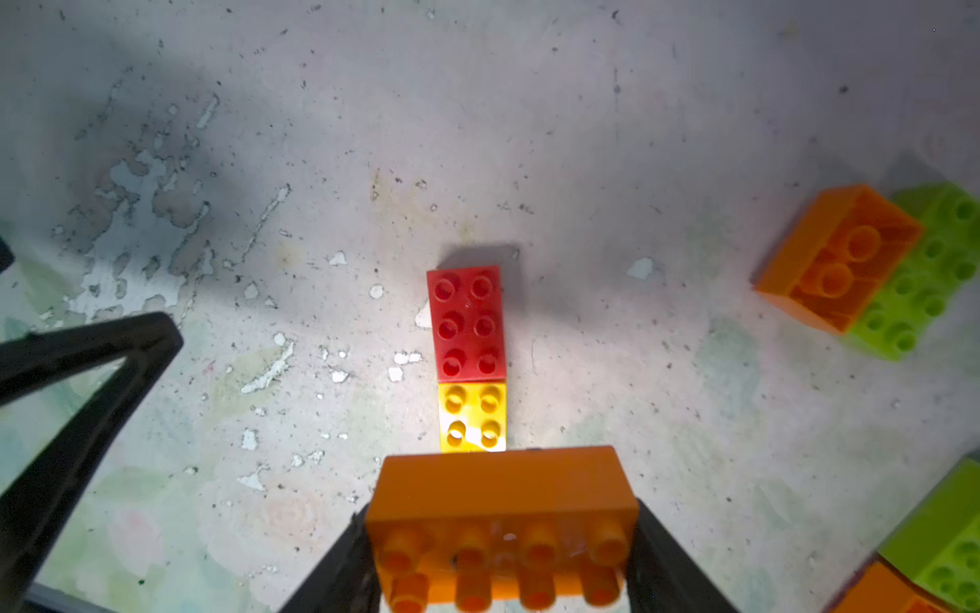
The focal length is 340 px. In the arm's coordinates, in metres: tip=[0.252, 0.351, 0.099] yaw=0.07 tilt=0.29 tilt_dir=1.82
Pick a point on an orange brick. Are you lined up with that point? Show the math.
Orange brick: pixel (504, 525)
Spot straight below the gripper: (496, 512)
Error right in the picture ≈ 0.003 m
Error up in the picture ≈ 0.009 m (measured in the arm's xy plane; from this camera angle, the point appears below the landing spot)
Picture right, in the arm's axes = (cos(yaw), sin(yaw)) = (cos(0.07), sin(0.07)) = (0.998, 0.070)
Picture up, in the arm's axes = (-sin(yaw), cos(yaw)) = (-0.070, 0.998)
Move = error right × picture right + error up × picture up = 0.003 × (0.998, 0.070) + 0.009 × (-0.070, 0.998) = (0.002, 0.009) m
New position = tip + move = (0.252, 0.351) + (0.002, 0.009) = (0.254, 0.360) m
Length of the move = √(0.002² + 0.009²) = 0.009 m
Lined up (within 0.02 m)? 0.009 < 0.02, so yes
